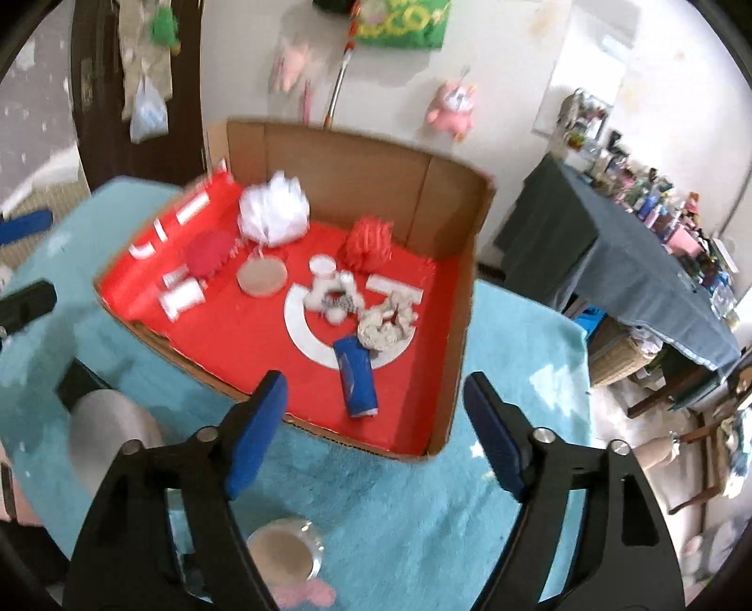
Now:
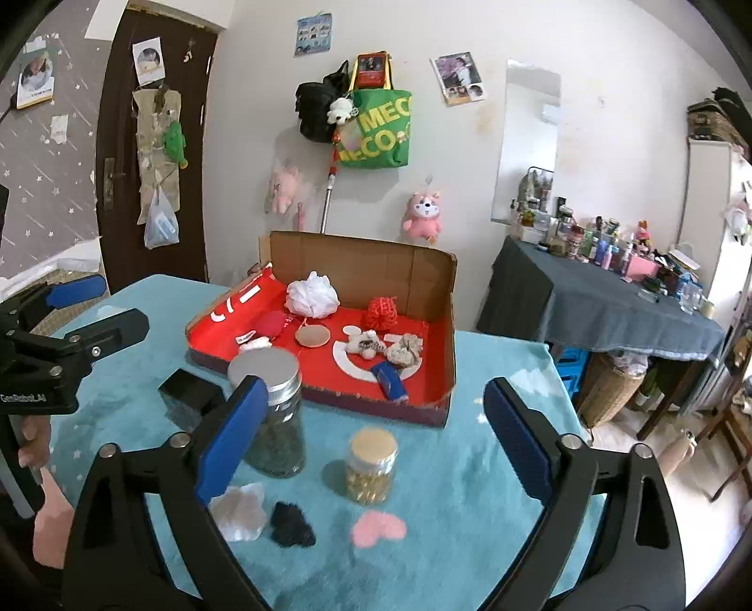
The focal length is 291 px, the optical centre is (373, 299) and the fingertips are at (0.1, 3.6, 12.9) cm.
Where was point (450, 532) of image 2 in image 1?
[388, 607]
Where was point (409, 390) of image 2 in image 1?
[382, 393]
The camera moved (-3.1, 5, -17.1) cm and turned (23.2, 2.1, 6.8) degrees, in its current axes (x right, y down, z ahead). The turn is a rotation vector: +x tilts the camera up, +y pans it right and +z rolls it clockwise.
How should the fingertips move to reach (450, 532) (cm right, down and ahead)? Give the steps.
In image 1: (388, 607)
Lens distortion: too large to triangulate
Estimated depth ≈ 19.4 cm
Right of the camera ≈ 7.0 cm
Down from the camera ≈ 21.2 cm
Offset = (right, down, depth) − fingertips = (7.0, 21.2, 19.4) − (0.1, 3.6, 12.9) = (6.9, 17.6, 6.5) cm
Between the fingers? no
